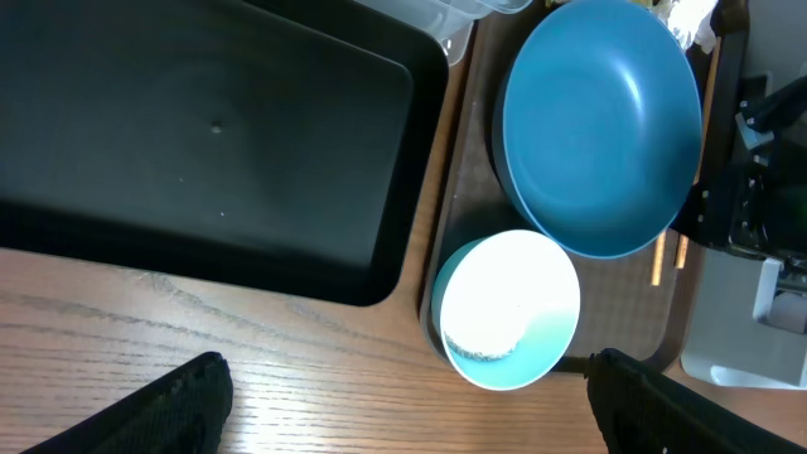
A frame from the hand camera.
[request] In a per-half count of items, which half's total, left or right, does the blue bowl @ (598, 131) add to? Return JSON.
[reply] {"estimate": "right"}
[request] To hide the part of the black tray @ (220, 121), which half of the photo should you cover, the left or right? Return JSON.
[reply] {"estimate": "left"}
